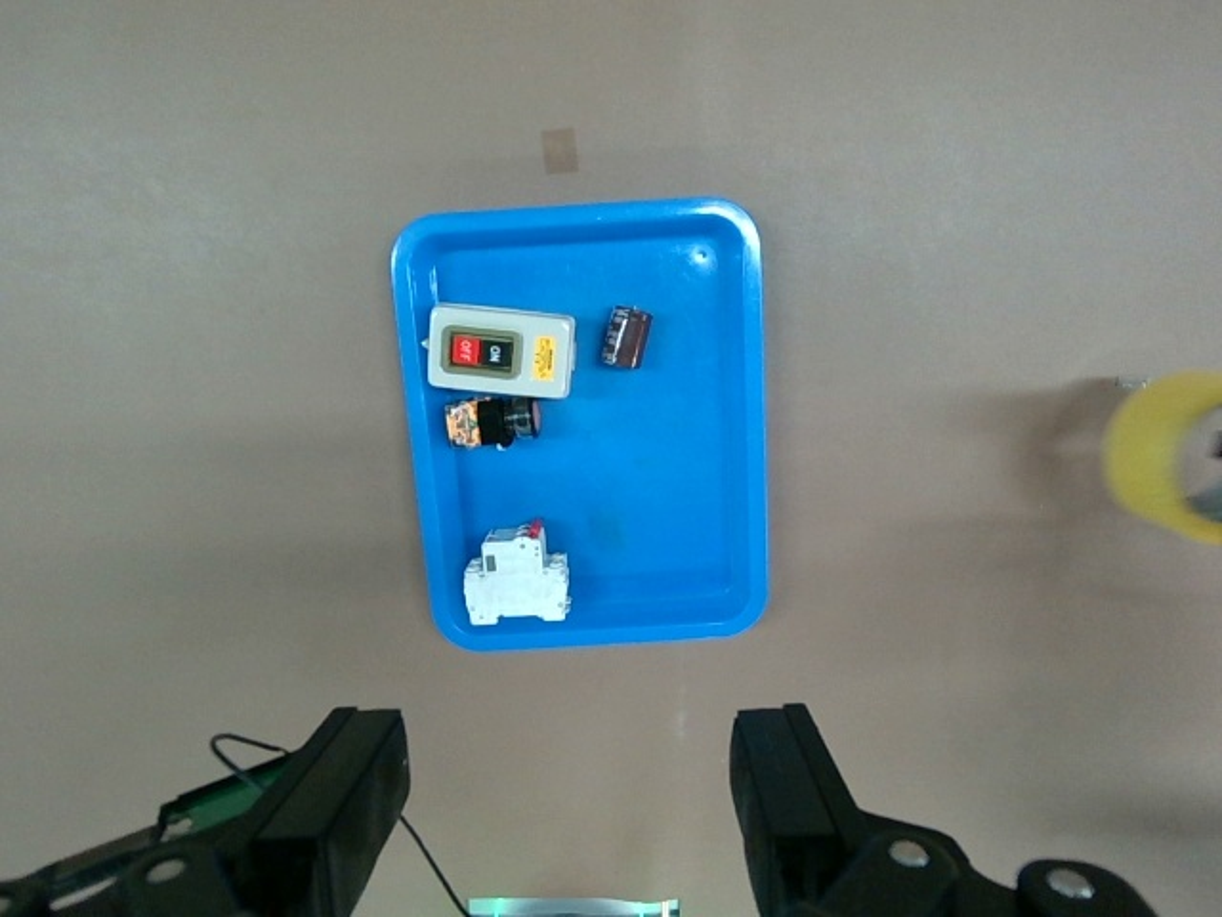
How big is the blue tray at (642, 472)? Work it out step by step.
True size ~ 32.8 cm
Edge pixels: (572, 207), (599, 642)
Apparent size = sqrt((599 - 572)**2 + (642 - 207)**2) = 436 px
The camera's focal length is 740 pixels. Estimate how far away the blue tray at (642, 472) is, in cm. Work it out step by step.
Depth = focal length * true size / apparent size = 740 * 32.8 / 436 = 55.7 cm
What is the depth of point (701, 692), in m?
0.628
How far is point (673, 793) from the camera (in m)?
0.649
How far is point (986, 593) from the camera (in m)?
0.611
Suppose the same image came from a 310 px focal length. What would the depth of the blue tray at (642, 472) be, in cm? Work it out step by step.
Depth = focal length * true size / apparent size = 310 * 32.8 / 436 = 23.3 cm
